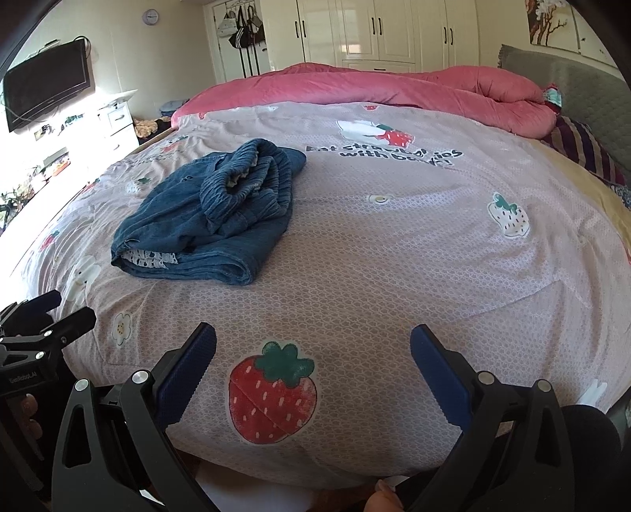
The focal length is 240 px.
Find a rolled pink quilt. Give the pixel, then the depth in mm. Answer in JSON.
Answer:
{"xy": [394, 91], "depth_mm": 564}

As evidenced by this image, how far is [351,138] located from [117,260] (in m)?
0.402

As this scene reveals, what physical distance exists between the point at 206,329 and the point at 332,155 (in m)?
0.316

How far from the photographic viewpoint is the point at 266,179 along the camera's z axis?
22.2 cm

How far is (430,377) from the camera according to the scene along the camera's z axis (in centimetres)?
8.2

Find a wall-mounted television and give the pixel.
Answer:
(47, 98)

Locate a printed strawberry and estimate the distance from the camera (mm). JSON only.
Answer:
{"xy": [272, 398], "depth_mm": 126}

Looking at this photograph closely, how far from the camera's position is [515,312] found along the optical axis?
0.126 meters

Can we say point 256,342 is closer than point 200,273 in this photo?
Yes

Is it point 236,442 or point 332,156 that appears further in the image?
point 332,156

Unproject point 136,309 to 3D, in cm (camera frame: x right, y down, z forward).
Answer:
(-15.8, 4.5, 17.0)

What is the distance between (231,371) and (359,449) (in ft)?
0.302

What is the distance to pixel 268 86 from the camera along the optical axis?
2.204 feet

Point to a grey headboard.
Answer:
[583, 94]

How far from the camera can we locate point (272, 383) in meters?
0.130

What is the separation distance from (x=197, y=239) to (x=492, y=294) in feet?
0.749

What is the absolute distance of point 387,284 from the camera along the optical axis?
0.162 m

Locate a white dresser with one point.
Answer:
(118, 117)

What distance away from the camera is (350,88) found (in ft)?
1.932

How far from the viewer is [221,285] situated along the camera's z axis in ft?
0.584

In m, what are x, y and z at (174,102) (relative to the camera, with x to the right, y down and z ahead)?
(-1.427, -1.608, 1.781)
